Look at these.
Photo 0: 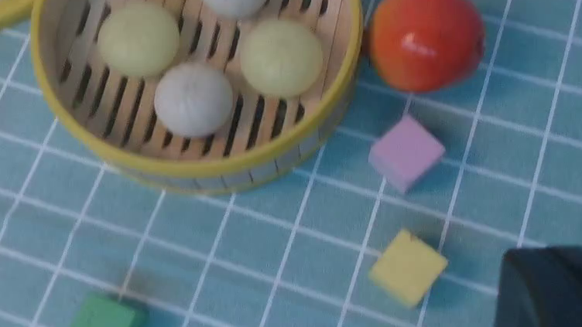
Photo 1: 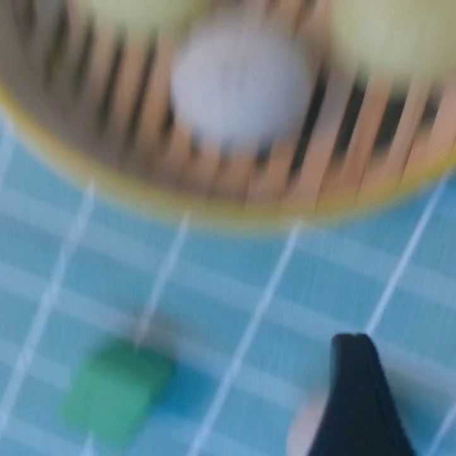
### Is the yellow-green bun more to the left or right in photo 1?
right

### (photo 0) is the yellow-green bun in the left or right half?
left

